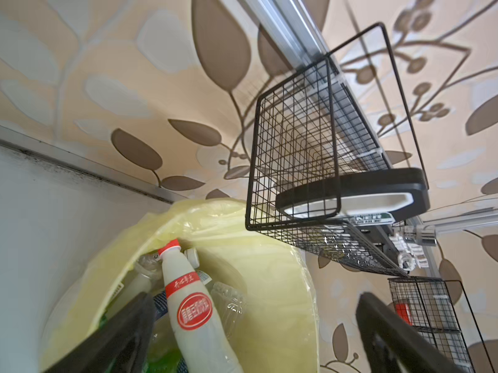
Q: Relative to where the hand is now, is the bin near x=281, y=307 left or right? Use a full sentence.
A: The lateral correction needed for the bin near x=281, y=307 is to the right.
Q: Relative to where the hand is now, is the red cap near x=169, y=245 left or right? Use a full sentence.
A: The lateral correction needed for the red cap near x=169, y=245 is to the left.
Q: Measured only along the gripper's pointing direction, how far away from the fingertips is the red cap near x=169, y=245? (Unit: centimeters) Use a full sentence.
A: The along-axis distance from the fingertips to the red cap near x=169, y=245 works out to 14.0 centimeters.
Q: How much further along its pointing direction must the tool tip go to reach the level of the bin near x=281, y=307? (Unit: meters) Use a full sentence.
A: The forward offset of the bin near x=281, y=307 from the gripper's fingertips along the approach axis is 0.136 meters.
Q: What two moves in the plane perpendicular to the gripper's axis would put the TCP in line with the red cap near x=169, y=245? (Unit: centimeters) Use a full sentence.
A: In the gripper's frame, pointing the fingers straight at the red cap near x=169, y=245 calls for a shift of 10.9 centimeters to the left and 9.4 centimeters down.
